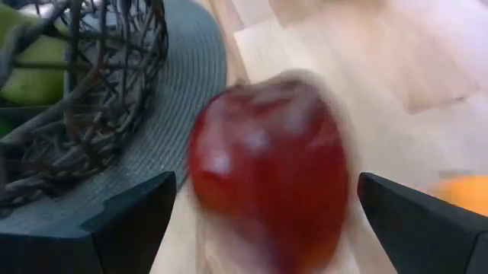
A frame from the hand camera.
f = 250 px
Query: Does a tool sliding straight from the red apple seen at <268, 160> to the green pear seen at <33, 87> move toward the image's right edge?
Result: no
Query: Approaching the red apple seen at <268, 160> to sweep it apart from the green pear seen at <33, 87>: come at it from the right or left, in camera terms?
Result: left
Query: If this photo were flipped upside down, would the red apple seen at <268, 160> appear above the green pear seen at <33, 87>?
Result: yes
Query: If depth is the z coordinate along the optical axis, pointing away from the lens, is the depth of the green pear seen at <33, 87> higher than that of the red apple seen at <268, 160>?
Result: yes
Query: In 'the red apple seen at <268, 160> is ___ the camera than the green pear seen at <33, 87>', which phrase, farther from or closer to, would make the sentence right?
Result: closer to
